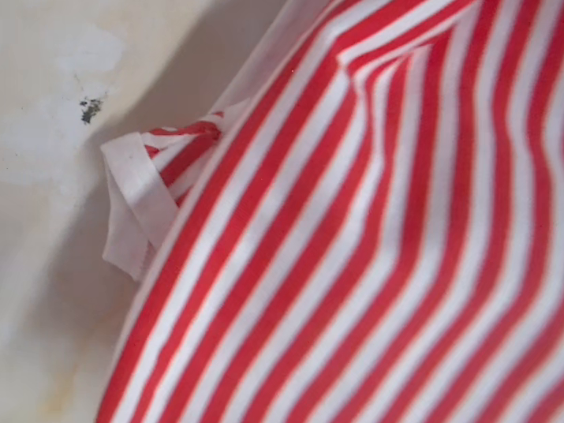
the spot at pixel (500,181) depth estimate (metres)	0.17
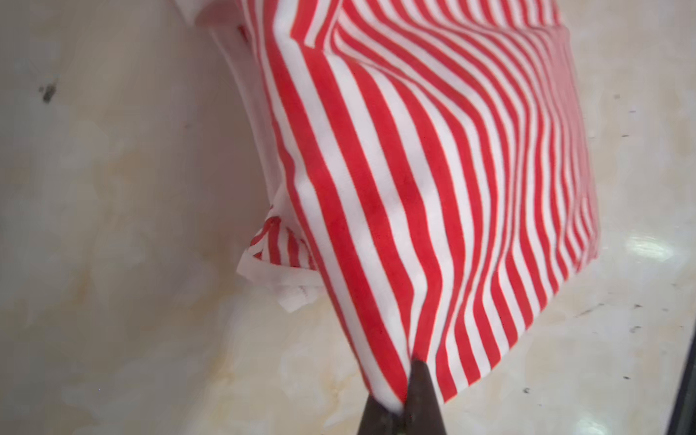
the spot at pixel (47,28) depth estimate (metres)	0.17
